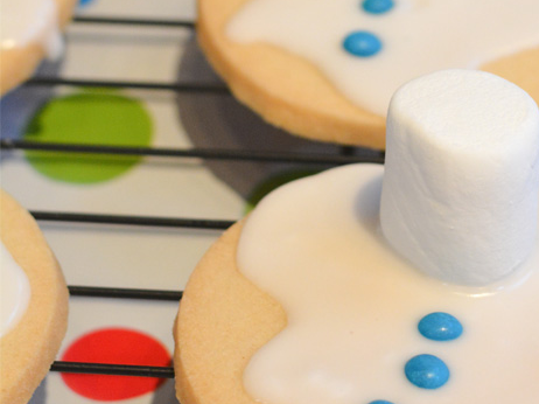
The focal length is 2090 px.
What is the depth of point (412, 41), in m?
0.405
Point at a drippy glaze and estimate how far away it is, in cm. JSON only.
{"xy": [496, 354], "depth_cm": 35.0}
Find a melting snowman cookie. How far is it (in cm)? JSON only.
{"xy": [434, 333], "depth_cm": 35.1}
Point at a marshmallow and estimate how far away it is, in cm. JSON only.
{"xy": [462, 176], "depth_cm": 34.2}
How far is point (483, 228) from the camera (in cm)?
34.9
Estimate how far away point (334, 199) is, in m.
0.374
